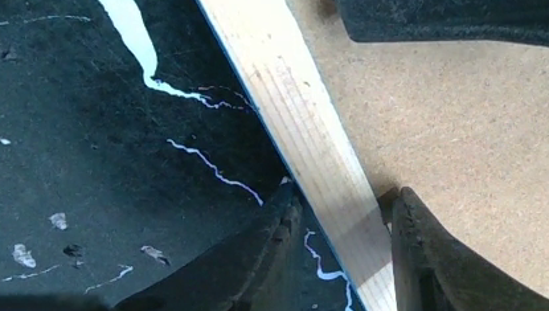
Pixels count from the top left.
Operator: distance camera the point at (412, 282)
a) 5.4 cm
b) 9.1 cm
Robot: b
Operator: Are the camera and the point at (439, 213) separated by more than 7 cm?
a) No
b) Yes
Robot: b
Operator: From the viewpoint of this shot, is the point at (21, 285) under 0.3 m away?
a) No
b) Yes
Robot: b
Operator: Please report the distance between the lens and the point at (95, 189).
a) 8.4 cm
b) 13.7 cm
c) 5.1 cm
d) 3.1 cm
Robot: b
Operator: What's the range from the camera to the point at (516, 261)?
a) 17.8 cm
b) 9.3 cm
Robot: a
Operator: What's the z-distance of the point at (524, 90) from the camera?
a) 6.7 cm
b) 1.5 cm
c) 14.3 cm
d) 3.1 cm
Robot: c
